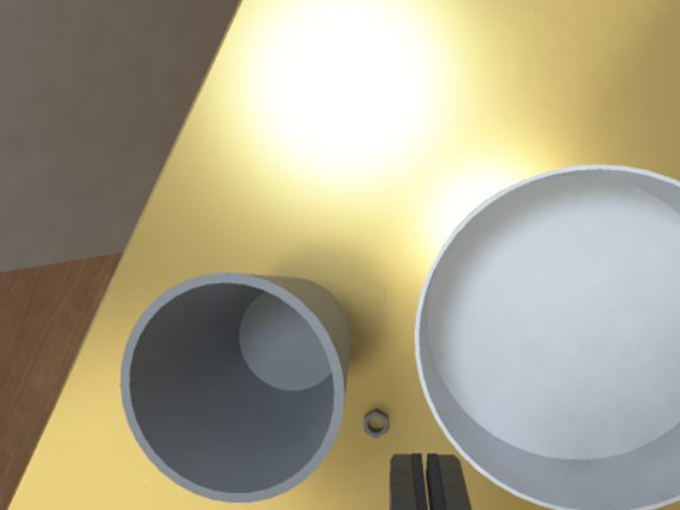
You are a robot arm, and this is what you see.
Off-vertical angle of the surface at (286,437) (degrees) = 8°
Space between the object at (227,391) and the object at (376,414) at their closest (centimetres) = 2 cm
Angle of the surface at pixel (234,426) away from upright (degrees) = 8°
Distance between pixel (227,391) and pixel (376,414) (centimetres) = 6 cm
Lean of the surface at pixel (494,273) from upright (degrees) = 90°
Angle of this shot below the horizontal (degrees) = 79°
